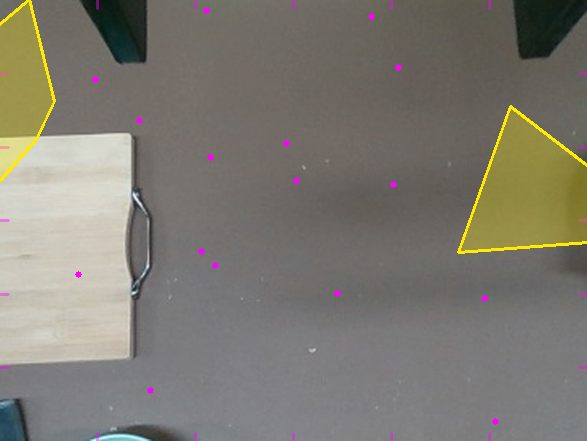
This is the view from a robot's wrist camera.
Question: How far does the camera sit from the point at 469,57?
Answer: 28.5 inches

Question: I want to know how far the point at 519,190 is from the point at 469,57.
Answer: 6.4 inches

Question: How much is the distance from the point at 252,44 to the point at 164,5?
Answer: 4.3 inches

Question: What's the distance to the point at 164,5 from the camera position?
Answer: 28.7 inches

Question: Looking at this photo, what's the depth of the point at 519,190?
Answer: 26.7 inches

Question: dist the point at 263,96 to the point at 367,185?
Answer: 5.9 inches

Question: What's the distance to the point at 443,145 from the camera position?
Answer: 27.2 inches

